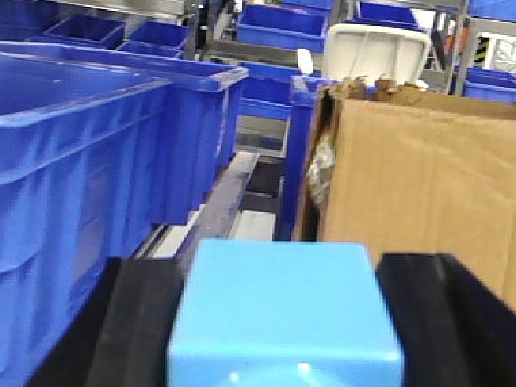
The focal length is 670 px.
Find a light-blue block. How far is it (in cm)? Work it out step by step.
Location: (286, 355)
Edge pixels: (168, 354), (401, 354)
Size in the image = 401 - 168 = 233 px
Physical size ≈ 2.9 cm
Distance = focal length · physical size / size in the image = 670 · 2.9 / 233 = 8.3 cm
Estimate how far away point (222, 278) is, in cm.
9.9
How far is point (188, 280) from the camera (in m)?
0.100
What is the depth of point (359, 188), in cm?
39.4
